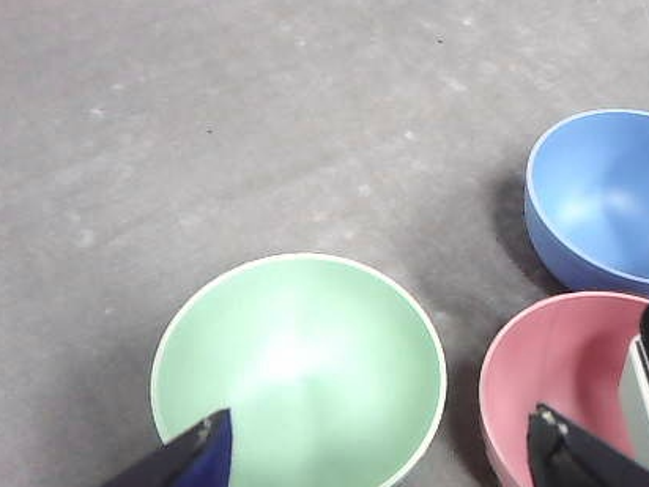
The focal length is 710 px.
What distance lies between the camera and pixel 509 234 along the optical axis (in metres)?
0.52

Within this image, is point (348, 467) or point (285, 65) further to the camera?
point (285, 65)

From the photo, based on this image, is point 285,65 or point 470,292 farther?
point 285,65

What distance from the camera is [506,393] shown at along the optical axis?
409mm

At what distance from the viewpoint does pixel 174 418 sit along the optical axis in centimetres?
36.6

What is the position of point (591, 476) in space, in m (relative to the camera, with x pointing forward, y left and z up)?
(0.098, -0.038, -0.033)

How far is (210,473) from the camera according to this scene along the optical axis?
4.55 inches

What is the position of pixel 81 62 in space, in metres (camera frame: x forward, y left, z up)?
(0.631, 0.202, 0.151)

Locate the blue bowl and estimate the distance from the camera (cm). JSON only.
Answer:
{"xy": [638, 197], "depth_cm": 51.2}

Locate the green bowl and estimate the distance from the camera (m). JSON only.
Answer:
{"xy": [300, 382], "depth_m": 0.434}

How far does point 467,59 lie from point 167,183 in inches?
11.25

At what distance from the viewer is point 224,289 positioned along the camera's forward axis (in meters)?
0.40

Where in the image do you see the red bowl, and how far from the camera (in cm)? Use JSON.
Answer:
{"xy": [559, 382], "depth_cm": 43.3}

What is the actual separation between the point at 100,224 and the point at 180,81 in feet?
0.52

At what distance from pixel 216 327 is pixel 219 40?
1.093 ft

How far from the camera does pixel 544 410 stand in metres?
0.13

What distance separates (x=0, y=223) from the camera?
20.64 inches

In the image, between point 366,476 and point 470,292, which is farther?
point 470,292

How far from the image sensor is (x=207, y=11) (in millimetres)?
677

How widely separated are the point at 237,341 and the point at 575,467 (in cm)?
33.1
